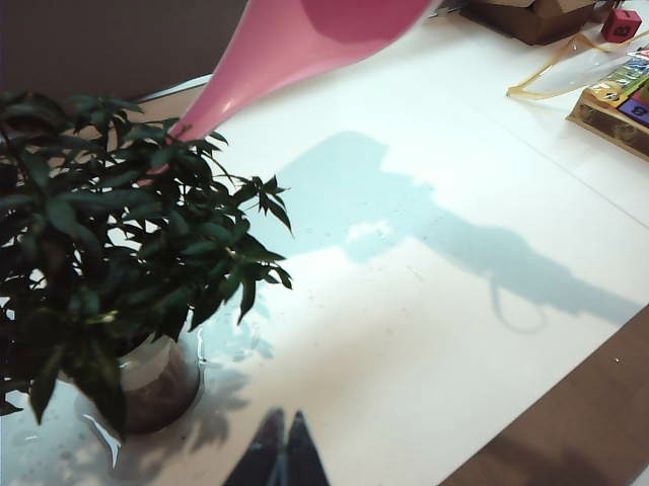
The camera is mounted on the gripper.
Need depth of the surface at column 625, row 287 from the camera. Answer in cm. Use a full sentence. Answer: From where the picture was taken, the surface at column 625, row 287 is about 58.3 centimeters away.
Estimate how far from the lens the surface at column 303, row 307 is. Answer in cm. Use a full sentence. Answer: Seen from the camera, the surface at column 303, row 307 lies at a depth of 53.8 centimeters.
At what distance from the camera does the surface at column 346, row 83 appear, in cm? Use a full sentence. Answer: The camera is separated from the surface at column 346, row 83 by 85.0 centimeters.
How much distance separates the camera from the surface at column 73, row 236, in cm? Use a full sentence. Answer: The surface at column 73, row 236 lies at roughly 19.5 centimeters from the camera.
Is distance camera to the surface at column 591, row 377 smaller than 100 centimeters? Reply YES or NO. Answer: YES
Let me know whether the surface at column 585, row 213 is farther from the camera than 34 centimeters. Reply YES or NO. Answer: YES
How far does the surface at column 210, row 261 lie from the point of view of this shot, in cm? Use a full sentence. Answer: The estimated depth of the surface at column 210, row 261 from the camera is 22.9 centimeters.
